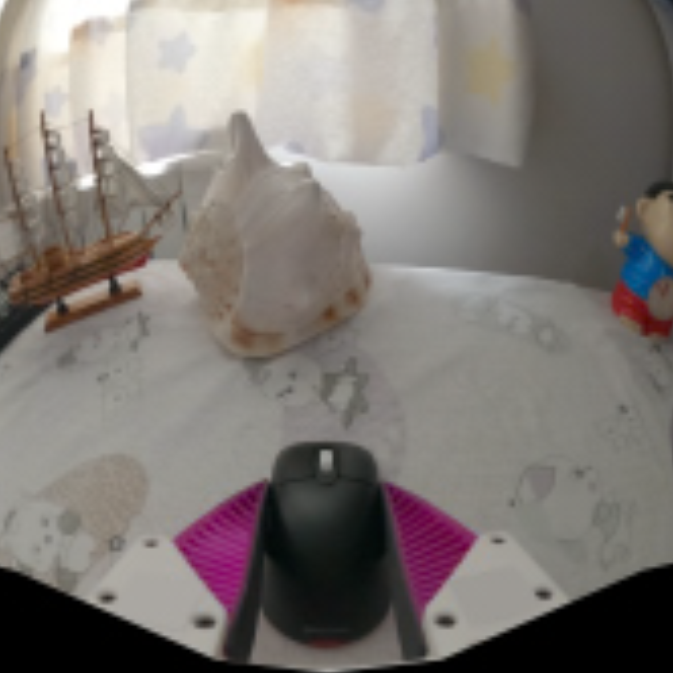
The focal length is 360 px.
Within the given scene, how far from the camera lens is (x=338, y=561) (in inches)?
4.33

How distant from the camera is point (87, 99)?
395 mm

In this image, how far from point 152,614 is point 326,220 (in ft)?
0.890

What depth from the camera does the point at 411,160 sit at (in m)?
0.448

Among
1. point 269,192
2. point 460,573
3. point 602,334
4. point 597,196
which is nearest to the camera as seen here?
point 460,573

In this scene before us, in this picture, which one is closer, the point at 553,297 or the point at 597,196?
the point at 553,297

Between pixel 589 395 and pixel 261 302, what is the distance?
0.310 meters

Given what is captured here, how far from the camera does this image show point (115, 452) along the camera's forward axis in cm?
20.6

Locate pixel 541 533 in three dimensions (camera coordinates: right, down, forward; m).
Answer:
(0.133, 0.124, 0.172)

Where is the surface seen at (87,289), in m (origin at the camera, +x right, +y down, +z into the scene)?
(-0.311, -0.062, 0.361)

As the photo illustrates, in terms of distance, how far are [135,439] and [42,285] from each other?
0.700 ft

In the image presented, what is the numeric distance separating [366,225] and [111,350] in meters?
0.491

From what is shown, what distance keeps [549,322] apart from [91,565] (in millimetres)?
475

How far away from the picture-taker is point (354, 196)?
60.4cm

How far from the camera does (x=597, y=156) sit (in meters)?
0.482

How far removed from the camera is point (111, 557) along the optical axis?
0.477 ft

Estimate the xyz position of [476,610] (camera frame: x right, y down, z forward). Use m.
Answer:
(0.034, 0.064, 0.060)

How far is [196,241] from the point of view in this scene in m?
0.295

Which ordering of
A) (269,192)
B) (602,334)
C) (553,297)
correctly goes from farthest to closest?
1. (553,297)
2. (602,334)
3. (269,192)

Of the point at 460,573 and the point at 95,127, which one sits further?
the point at 95,127

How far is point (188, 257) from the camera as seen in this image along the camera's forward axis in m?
0.306

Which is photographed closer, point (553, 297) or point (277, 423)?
point (277, 423)

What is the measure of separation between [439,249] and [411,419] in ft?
1.596
